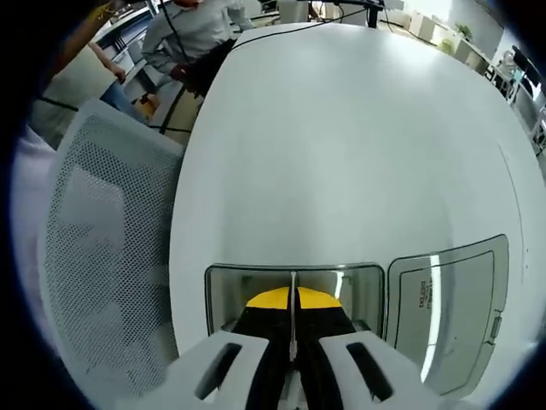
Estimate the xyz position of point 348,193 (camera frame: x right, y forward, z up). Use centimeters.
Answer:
(5.6, 15.4, 1.3)

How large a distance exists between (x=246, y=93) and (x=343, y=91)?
13.3 centimetres

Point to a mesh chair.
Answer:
(102,256)

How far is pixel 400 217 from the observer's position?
0.14m

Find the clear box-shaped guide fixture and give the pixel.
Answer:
[223, 290]

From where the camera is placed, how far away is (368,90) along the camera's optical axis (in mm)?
193

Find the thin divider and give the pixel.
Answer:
(293,284)

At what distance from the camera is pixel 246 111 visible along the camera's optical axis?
7.83 inches

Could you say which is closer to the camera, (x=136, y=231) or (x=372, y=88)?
(x=136, y=231)

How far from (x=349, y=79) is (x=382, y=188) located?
176 millimetres

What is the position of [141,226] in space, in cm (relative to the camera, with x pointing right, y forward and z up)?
(-17.0, 15.9, -2.2)

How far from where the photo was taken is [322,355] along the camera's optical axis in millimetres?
48

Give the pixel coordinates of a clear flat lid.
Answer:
(444, 299)

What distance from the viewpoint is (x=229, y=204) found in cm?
16.4

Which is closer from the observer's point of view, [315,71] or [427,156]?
[427,156]

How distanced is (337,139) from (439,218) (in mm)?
139

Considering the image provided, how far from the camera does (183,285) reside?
0.15m

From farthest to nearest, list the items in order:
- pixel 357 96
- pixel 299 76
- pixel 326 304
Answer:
pixel 299 76 > pixel 357 96 > pixel 326 304

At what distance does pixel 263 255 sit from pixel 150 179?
0.16m

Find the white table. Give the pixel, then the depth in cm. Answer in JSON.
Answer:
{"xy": [341, 145], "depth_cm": 17.0}

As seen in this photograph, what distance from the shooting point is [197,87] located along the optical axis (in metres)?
0.82

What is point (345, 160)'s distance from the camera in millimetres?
164
